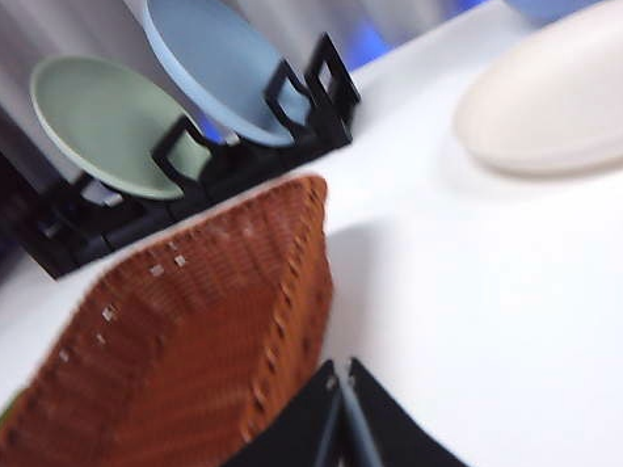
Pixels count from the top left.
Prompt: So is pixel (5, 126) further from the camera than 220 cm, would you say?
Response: no

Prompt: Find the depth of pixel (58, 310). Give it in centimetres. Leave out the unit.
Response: 64.6

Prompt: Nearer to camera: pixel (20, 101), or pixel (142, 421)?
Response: pixel (142, 421)

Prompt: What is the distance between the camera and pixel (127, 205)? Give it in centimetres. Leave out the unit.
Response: 75.0

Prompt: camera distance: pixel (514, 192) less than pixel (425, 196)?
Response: yes

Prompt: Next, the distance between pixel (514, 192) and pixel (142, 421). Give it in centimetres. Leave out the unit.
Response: 27.6

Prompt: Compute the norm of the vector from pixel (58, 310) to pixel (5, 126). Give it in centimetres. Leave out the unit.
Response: 40.1

